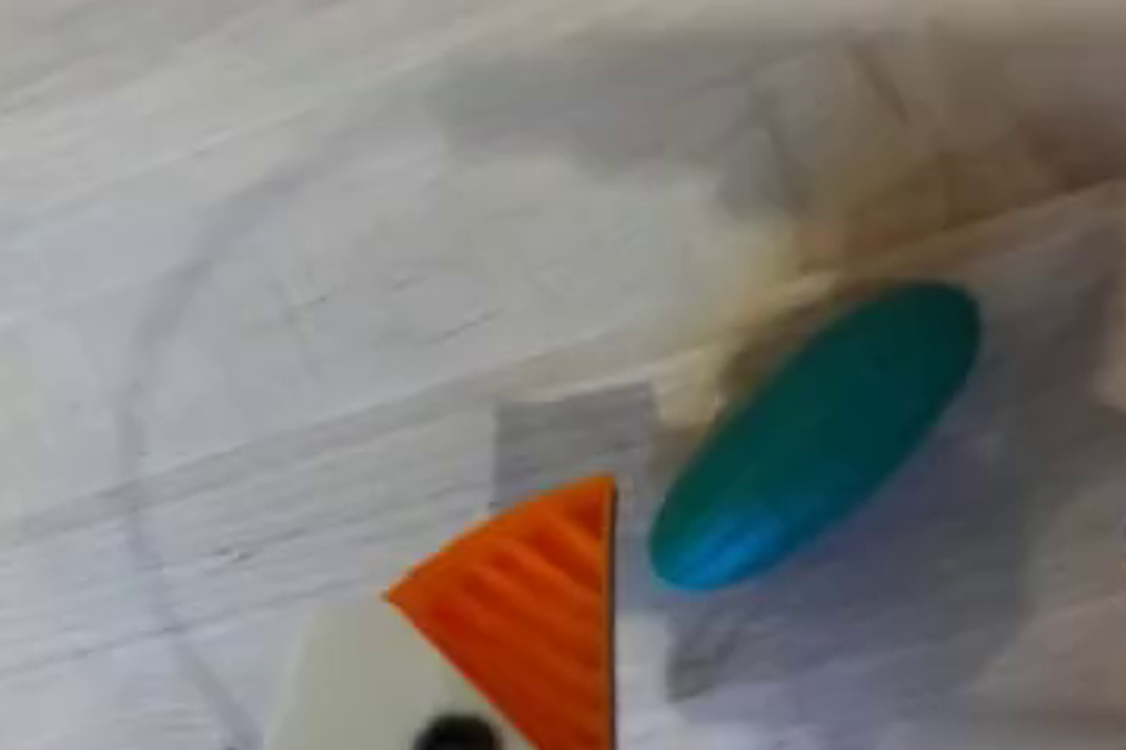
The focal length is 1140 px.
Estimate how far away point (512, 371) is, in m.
0.271
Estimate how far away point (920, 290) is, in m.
0.238
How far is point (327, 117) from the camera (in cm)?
26.5
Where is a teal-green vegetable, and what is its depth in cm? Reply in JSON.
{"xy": [820, 437], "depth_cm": 23.3}
